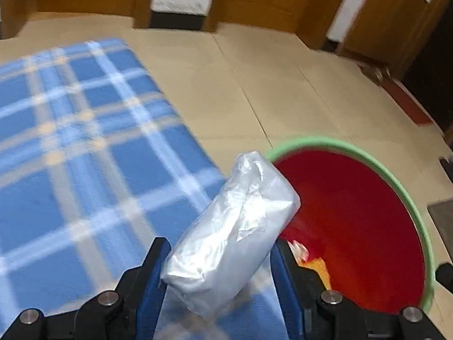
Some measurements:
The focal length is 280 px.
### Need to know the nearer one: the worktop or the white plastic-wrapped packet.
the white plastic-wrapped packet

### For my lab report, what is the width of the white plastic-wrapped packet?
around 31 mm

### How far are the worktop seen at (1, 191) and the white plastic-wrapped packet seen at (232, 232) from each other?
around 176 mm

